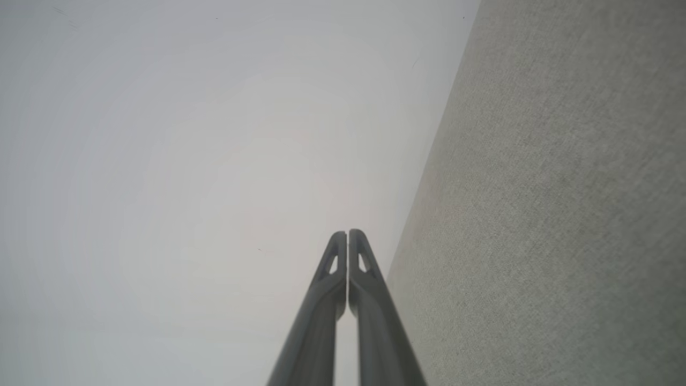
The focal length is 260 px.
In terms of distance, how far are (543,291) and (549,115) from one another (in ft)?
0.367

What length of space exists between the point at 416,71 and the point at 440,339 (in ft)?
1.439

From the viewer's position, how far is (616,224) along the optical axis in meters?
0.122

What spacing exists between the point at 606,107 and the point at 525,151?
0.187ft

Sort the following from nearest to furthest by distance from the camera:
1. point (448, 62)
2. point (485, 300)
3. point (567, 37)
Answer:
point (567, 37) < point (485, 300) < point (448, 62)

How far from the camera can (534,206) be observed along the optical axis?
0.564 feet

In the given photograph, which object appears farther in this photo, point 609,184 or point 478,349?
point 478,349

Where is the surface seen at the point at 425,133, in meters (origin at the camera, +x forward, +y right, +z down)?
(0.546, 0.173, -0.118)

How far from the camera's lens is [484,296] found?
0.216 meters

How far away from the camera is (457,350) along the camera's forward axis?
0.249m

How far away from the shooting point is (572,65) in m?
0.151

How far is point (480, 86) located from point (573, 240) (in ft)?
0.573

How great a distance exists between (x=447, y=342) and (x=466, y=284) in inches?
2.97

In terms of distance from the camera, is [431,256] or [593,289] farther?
[431,256]

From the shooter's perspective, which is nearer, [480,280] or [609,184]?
[609,184]

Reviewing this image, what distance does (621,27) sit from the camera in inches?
4.83

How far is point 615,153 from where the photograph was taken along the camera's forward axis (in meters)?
0.124

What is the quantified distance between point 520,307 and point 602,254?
0.229ft

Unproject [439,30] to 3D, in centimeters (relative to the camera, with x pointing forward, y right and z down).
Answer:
(46.4, 17.3, -28.6)

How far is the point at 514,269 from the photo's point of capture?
0.608 ft

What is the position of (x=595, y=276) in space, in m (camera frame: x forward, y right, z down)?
(0.130, 0.130, 0.044)

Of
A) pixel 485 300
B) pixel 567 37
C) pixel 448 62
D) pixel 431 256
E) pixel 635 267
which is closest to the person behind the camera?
pixel 635 267

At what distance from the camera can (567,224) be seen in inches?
5.81
